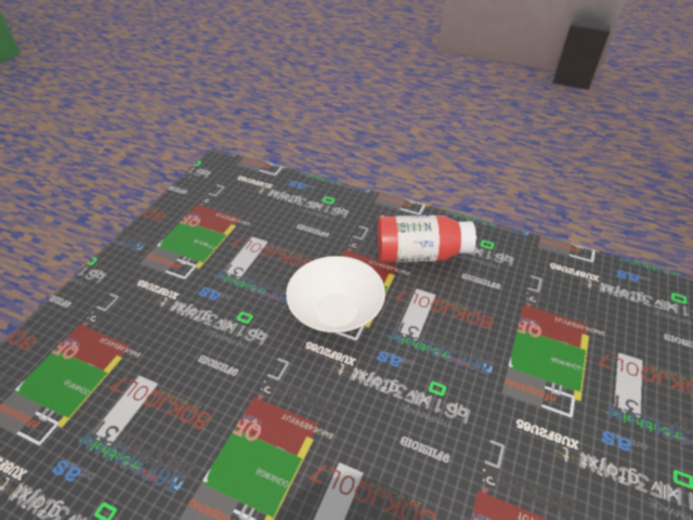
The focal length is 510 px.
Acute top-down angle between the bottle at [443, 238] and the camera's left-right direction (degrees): 2°
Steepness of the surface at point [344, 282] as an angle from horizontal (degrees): 44°
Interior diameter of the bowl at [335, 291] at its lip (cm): 8.2cm
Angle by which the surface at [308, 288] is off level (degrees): 46°
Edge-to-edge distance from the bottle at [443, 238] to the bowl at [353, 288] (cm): 2.2cm
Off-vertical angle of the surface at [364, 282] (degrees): 42°
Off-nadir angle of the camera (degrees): 44°
